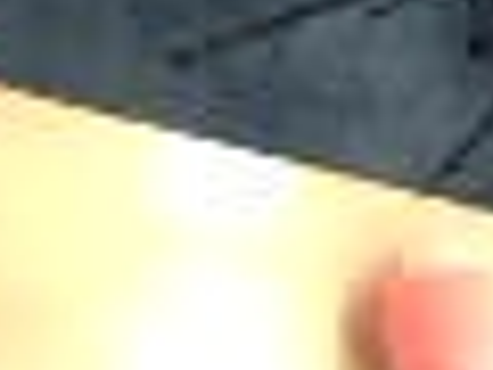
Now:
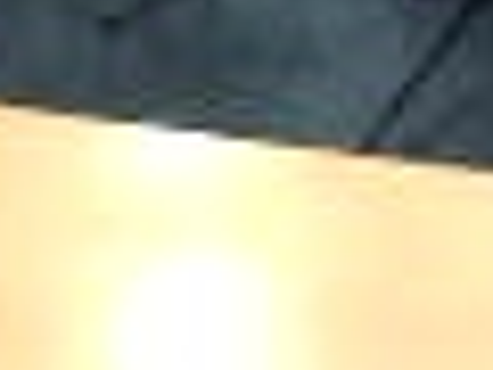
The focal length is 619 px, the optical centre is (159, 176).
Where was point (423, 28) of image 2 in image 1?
[478, 92]
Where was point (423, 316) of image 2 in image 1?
[487, 356]
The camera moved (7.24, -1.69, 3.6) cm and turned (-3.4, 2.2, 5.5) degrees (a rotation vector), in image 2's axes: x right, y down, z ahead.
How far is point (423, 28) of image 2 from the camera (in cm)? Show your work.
In image 1: (478, 92)
Lens distortion: too large to triangulate
Depth ≈ 173.1 cm
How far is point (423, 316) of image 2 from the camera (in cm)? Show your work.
In image 1: (487, 356)
Lens distortion: too large to triangulate
Depth ≈ 54.5 cm
